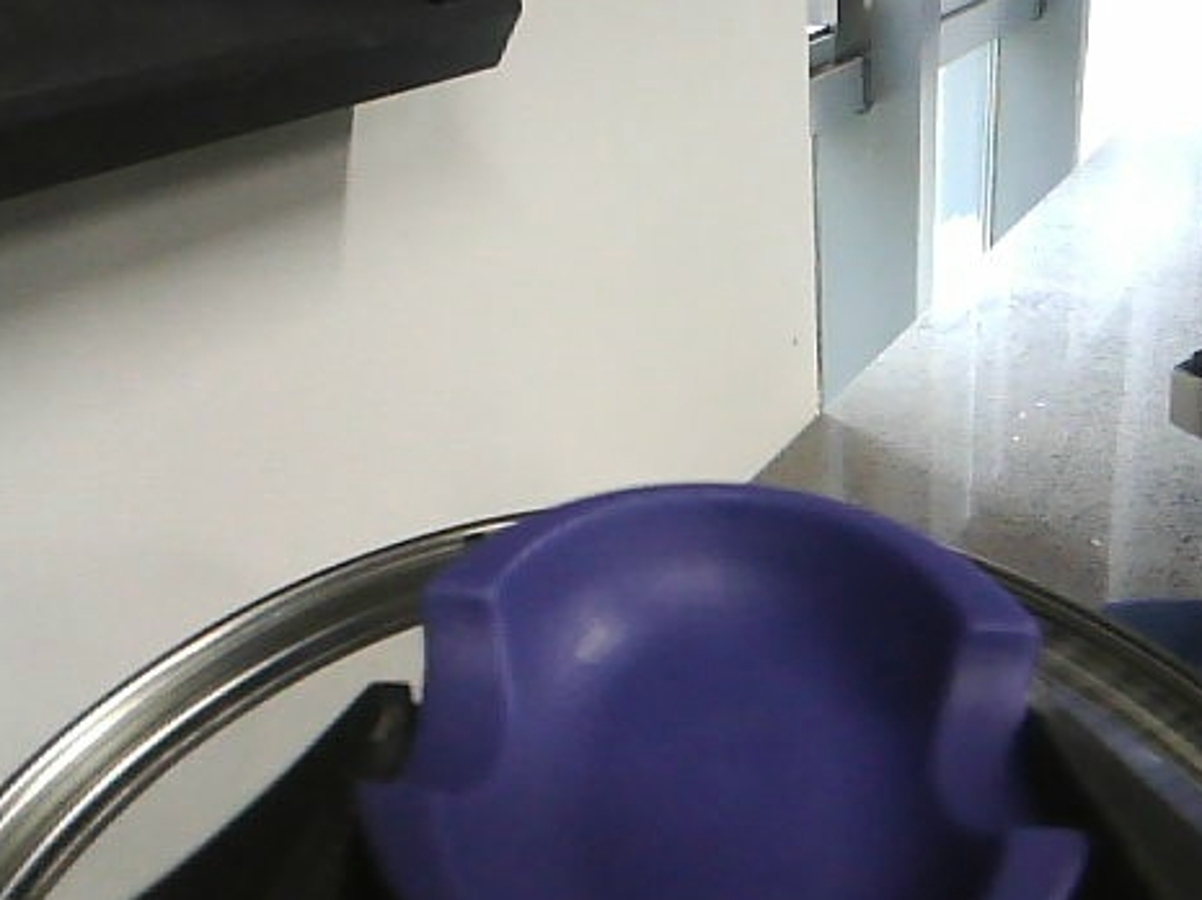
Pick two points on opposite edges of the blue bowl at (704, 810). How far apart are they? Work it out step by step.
Real span ≈ 5.5 cm
Opposite edges: (426, 682), (1075, 887)
Span in the image = √((1075 - 426)² + (887 - 682)²) = 681 px
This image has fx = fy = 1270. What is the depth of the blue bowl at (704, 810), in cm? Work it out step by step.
Depth = focal length · real span / span in the image = 1270 · 5.5 / 681 = 10.3 cm
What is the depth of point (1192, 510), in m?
0.741
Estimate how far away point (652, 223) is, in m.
0.657
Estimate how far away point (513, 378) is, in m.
0.570
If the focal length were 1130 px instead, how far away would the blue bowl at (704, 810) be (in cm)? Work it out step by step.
Depth = focal length · real span / span in the image = 1130 · 5.5 / 681 = 9.1 cm
